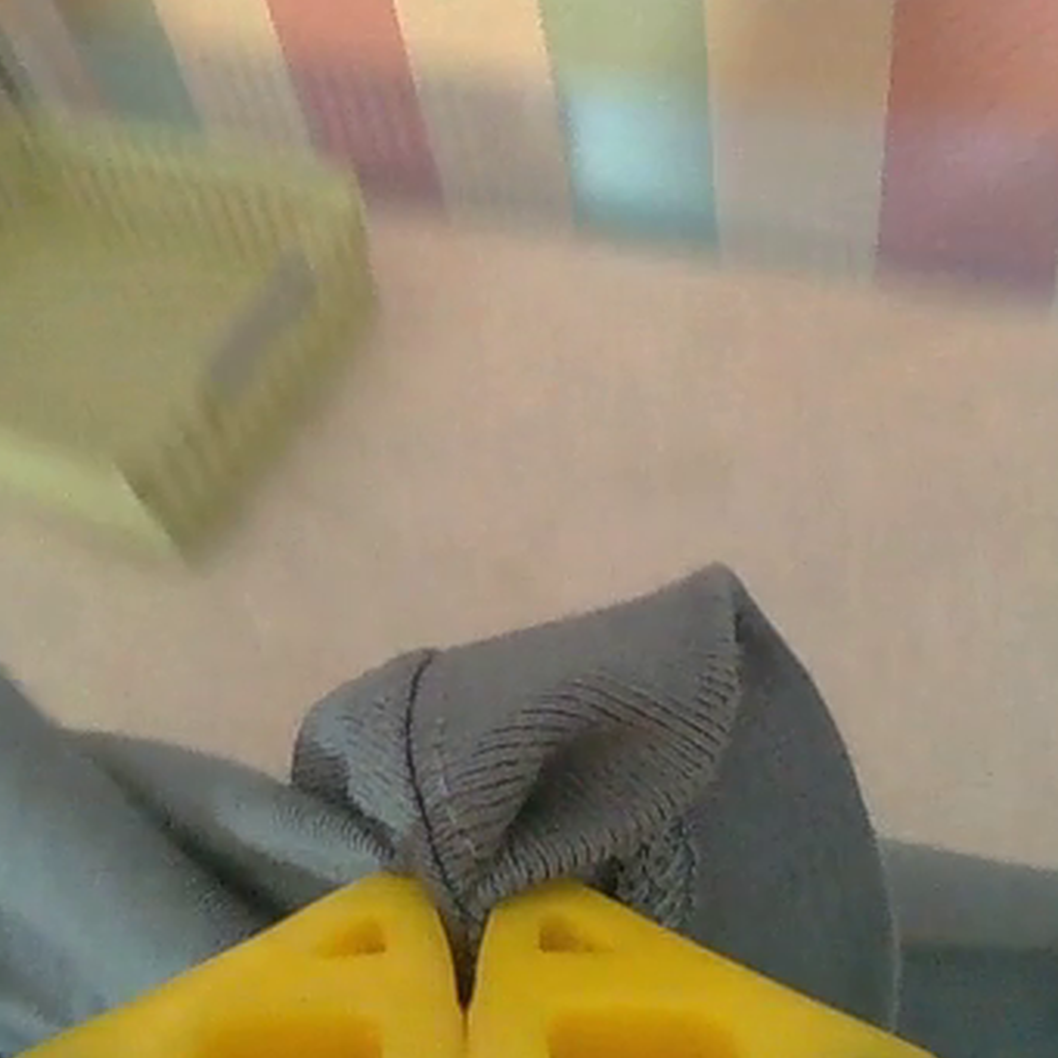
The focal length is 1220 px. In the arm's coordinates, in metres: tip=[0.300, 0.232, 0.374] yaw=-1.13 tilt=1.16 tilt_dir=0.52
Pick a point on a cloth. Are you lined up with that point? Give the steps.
Cloth: pixel (662, 730)
Spot straight below the gripper: (464, 944)
Gap right in the picture ≈ 0.017 m
Gap up in the picture ≈ 0.017 m
Picture right, in the arm's axes = (cos(yaw), sin(yaw)) = (cos(-1.13), sin(-1.13)) = (0.427, -0.904)
Picture up, in the arm's axes = (-sin(yaw), cos(yaw)) = (0.904, 0.427)
Move = gap right · picture right + gap up · picture up = 0.017 · (0.427, -0.904) + 0.017 · (0.904, 0.427) = (0.023, -0.008) m
New position = tip + move = (0.300, 0.232) + (0.023, -0.008) = (0.323, 0.224) m
Distance to move = √(0.023² + (-0.008)²) = 0.024 m
Lined up (within 0.02 m)? 0.024 ≥ 0.02, so no
